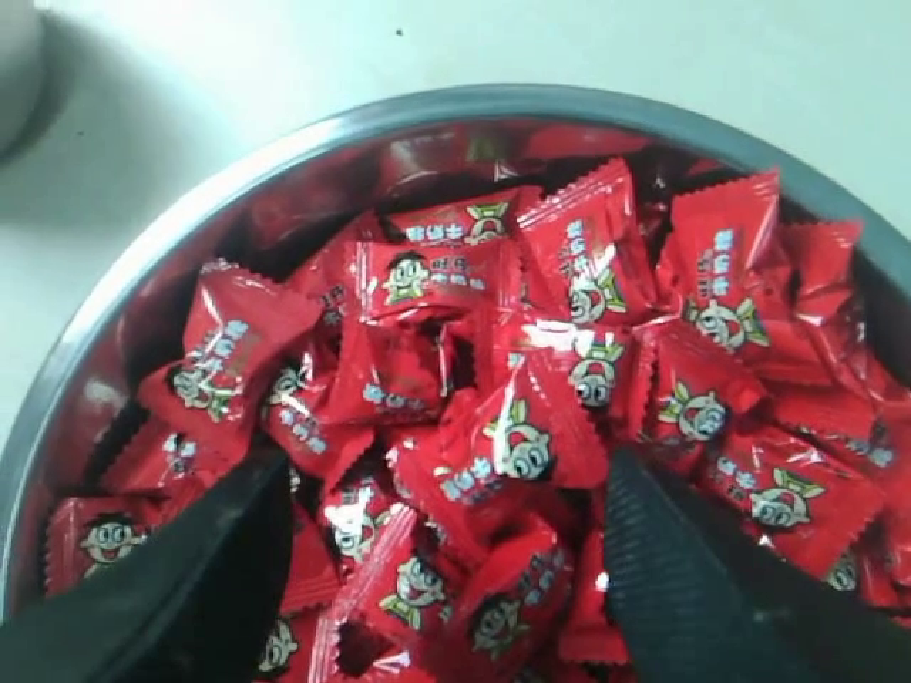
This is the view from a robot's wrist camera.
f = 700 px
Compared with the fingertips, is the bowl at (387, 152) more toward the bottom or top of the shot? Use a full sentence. The bowl at (387, 152) is closer to the top edge than the fingertips.
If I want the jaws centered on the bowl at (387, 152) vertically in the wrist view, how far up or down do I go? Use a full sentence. The vertical component of the bowl at (387, 152)'s offset from the gripper axis, in the wrist image, is 49 millimeters up.
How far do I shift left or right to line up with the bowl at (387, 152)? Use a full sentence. The horizontal offset in the image from the tool tip to the bowl at (387, 152) is 14 millimeters to the left.
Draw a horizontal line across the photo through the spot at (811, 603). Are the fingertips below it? No.
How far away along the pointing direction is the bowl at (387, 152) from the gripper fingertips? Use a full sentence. Looking down the gripper's axis, the fingertips are behind the bowl at (387, 152) by 69 millimeters.
